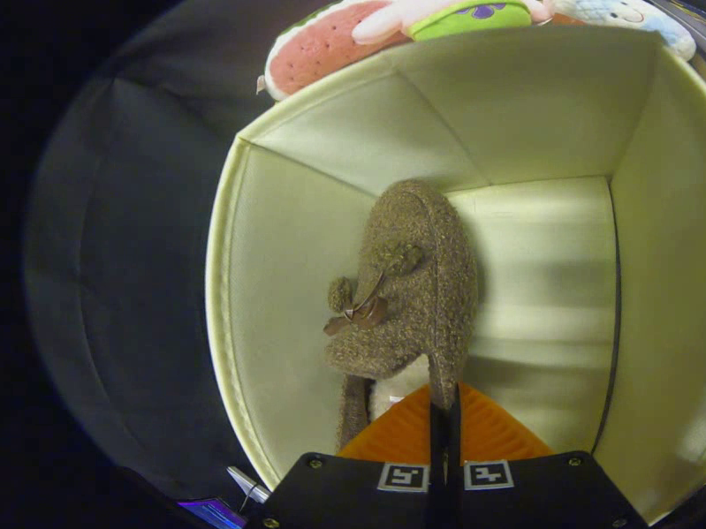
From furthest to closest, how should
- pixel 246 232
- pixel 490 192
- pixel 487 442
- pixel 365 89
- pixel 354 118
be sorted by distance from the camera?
pixel 490 192 > pixel 246 232 > pixel 354 118 > pixel 365 89 > pixel 487 442

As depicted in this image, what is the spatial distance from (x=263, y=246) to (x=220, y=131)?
0.828 meters

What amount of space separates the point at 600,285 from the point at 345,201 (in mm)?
193

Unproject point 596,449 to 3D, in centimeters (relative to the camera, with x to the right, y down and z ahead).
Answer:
(17.9, 17.8, 12.3)

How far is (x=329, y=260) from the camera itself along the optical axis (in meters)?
0.188

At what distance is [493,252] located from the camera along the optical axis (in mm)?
195

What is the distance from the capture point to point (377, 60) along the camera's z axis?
3.27 inches

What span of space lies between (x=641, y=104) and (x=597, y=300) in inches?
6.00

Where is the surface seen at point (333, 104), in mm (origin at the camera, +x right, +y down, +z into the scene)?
(-15, -82, 114)

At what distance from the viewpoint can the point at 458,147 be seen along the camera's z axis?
0.475 ft

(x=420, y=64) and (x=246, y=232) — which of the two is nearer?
(x=420, y=64)

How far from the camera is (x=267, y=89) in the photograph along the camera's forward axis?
0.396 metres

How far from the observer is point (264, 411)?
141 mm

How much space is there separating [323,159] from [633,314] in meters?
0.221

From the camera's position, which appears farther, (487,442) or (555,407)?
(555,407)

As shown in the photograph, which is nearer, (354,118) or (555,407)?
(354,118)

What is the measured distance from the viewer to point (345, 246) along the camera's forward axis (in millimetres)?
199

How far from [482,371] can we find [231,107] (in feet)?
3.097

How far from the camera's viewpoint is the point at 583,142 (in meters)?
0.110

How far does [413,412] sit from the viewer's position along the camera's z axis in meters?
0.108

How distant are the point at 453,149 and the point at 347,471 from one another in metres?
0.178

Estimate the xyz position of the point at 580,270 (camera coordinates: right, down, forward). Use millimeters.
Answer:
(153, 4, 154)

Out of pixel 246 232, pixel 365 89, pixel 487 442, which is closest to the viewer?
pixel 487 442
